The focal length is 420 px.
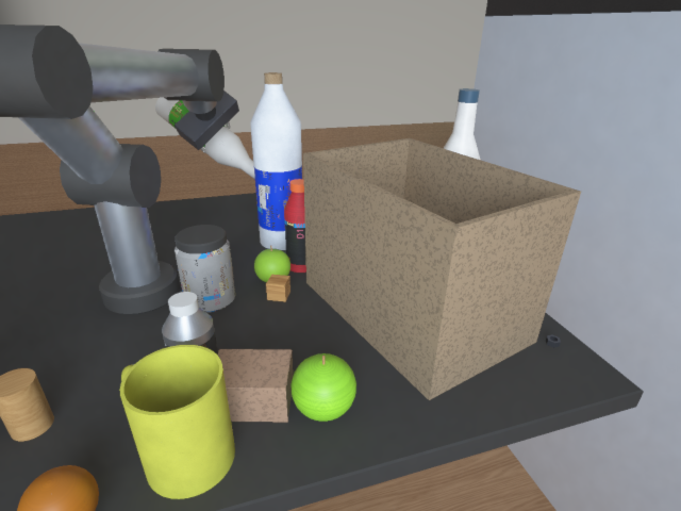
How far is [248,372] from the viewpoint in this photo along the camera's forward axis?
460mm

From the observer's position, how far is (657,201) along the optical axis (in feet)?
2.38

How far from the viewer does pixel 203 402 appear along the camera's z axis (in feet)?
1.16

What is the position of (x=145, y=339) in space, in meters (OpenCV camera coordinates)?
(-0.268, 0.115, 0.582)

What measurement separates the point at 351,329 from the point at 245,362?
0.18 metres

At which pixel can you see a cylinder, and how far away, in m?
(23, 405), 0.422 m

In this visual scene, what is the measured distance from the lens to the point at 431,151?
0.66 metres

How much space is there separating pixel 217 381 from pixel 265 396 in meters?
0.09

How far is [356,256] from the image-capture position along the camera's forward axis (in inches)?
21.79

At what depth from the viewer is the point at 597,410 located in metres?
0.50

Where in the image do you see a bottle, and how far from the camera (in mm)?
[296, 227], 705 mm

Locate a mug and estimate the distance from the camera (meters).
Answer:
(185, 434), 0.353 meters

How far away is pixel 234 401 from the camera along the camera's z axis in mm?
449

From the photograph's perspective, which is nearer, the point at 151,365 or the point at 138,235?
the point at 151,365

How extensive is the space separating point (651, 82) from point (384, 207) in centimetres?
57.3

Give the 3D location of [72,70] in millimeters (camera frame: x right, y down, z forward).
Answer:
(-270, -186, 428)

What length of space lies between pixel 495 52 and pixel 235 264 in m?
0.83

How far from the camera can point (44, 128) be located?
0.45 m

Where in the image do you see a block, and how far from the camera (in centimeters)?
(278,287), 65.6 centimeters

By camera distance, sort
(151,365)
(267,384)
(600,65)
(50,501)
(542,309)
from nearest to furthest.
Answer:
(50,501) → (151,365) → (267,384) → (542,309) → (600,65)

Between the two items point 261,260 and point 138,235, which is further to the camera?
point 261,260
